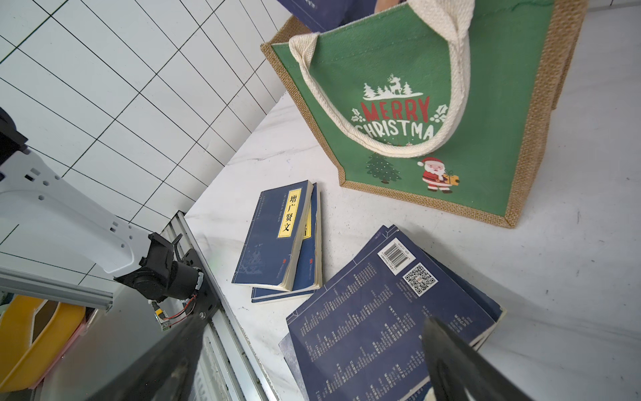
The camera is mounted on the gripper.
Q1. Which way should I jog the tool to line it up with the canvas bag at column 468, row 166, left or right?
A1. That's right.

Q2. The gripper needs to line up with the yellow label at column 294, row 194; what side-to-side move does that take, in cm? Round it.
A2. Close to 3cm to the left.

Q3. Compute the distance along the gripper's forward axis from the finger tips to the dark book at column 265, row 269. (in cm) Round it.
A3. Estimated 22cm.

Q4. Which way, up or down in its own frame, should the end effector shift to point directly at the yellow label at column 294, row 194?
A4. Move the gripper down.

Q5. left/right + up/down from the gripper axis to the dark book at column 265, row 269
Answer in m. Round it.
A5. Move the gripper 0.08m to the left and 0.17m down.

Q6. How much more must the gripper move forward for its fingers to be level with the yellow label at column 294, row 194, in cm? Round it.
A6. 32cm more.

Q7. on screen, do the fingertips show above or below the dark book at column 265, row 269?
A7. The fingertips appear below the dark book at column 265, row 269 in the photo.

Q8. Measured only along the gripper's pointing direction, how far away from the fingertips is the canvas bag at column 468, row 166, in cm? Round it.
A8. 17cm along the approach axis.

